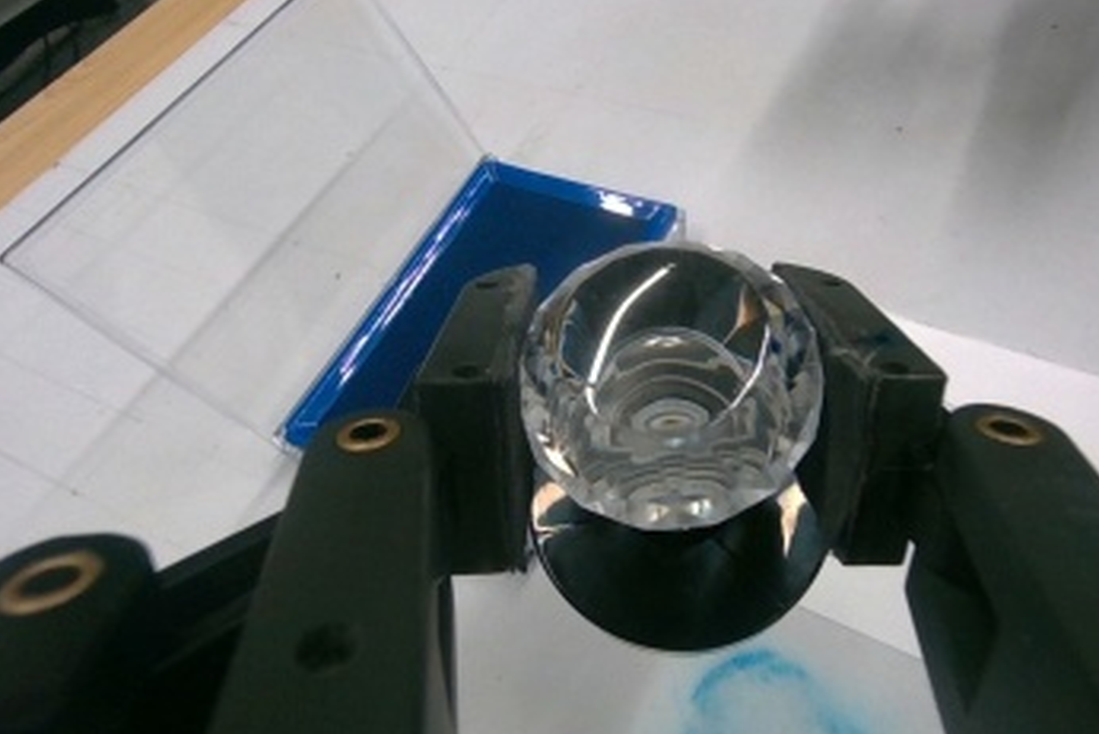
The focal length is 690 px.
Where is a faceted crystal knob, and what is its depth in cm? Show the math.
Location: (668, 351)
Edges: (671, 243), (671, 529)
Size in pixels = 529 - 243 = 286 px
Real size: about 4.0 cm
Distance = focal length * real size / size in pixels = 690 * 4.0 / 286 = 9.7 cm
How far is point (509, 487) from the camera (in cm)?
8.6
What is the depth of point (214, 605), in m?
0.069
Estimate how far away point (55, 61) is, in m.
1.584
